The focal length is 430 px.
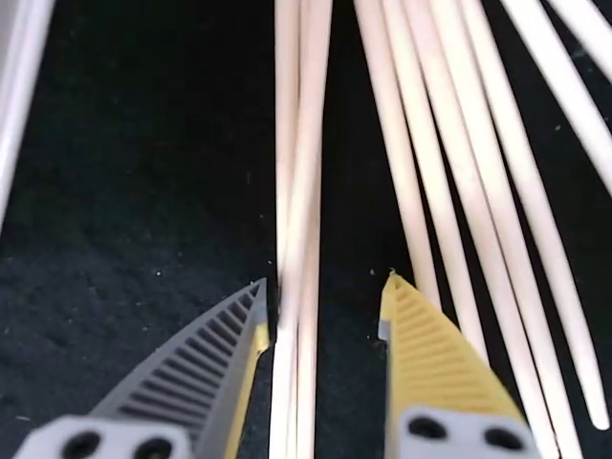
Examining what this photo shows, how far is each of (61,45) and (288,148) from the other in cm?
6.4

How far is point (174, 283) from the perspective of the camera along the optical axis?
13.1 centimetres

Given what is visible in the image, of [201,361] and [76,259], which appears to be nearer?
[201,361]

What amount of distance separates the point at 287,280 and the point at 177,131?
5.1 centimetres

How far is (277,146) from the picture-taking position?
11.6cm

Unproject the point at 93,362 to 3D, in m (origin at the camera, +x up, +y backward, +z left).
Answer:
(-0.043, -0.142, 0.069)

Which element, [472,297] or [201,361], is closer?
[201,361]

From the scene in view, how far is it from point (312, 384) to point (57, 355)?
83mm

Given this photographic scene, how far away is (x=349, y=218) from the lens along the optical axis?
0.122 metres

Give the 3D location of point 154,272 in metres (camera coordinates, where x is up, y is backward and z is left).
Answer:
(-0.013, -0.130, 0.045)

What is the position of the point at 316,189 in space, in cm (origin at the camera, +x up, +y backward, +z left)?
(1.1, -11.8, -0.3)

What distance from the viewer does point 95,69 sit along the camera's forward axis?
0.373 ft

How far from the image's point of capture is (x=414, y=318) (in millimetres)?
105

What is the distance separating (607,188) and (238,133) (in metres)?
0.100

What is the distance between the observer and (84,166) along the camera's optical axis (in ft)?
0.399

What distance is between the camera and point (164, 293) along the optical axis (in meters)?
0.132

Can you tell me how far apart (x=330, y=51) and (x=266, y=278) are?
0.213 ft

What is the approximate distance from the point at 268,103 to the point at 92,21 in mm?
49

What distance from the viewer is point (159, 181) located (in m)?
0.122

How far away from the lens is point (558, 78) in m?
0.107

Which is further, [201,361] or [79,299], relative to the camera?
[79,299]
